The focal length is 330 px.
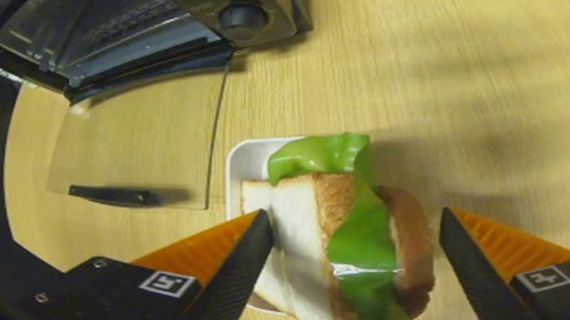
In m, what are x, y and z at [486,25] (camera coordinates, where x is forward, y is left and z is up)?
(0.218, -0.168, 0.128)

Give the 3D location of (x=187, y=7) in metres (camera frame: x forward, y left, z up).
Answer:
(0.208, 0.077, 0.121)

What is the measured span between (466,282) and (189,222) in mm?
244

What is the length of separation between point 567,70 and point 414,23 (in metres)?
0.143

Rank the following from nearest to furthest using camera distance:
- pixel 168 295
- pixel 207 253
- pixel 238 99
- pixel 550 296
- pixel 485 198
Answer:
pixel 550 296, pixel 168 295, pixel 207 253, pixel 485 198, pixel 238 99

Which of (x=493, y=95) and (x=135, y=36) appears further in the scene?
(x=135, y=36)

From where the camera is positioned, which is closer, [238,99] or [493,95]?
[493,95]

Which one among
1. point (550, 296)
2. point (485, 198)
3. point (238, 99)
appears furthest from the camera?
point (238, 99)

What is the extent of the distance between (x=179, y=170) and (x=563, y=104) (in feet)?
1.122

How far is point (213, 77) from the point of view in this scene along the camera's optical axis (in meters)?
0.317

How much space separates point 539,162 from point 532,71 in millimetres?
85

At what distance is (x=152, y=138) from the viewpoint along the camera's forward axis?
13.14 inches

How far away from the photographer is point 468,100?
216 mm

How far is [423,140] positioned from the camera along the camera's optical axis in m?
0.225

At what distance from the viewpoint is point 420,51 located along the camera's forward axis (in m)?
0.238

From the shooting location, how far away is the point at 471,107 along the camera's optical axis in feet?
0.702

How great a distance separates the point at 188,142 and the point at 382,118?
184mm

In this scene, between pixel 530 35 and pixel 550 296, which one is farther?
pixel 530 35

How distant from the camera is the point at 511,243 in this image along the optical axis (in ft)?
0.322

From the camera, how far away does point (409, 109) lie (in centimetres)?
23.4

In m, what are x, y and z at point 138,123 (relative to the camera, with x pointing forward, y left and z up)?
(0.348, 0.168, 0.039)

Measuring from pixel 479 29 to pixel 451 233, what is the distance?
8.08 inches

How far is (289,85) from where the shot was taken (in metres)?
0.280
